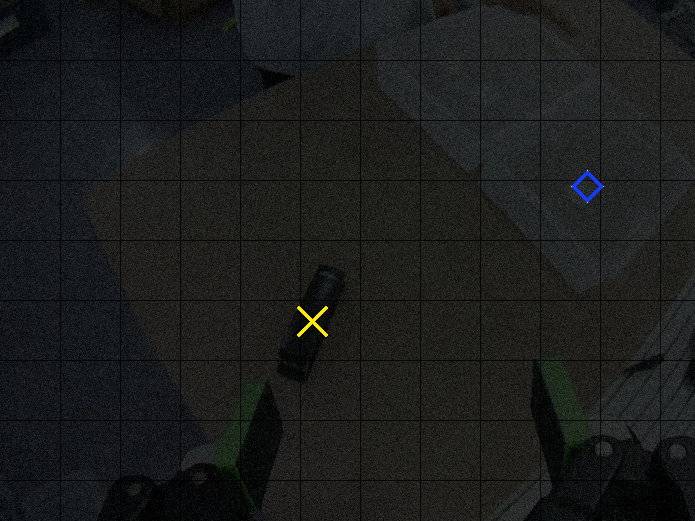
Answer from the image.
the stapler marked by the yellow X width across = 34 mm
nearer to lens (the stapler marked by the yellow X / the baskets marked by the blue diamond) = The stapler
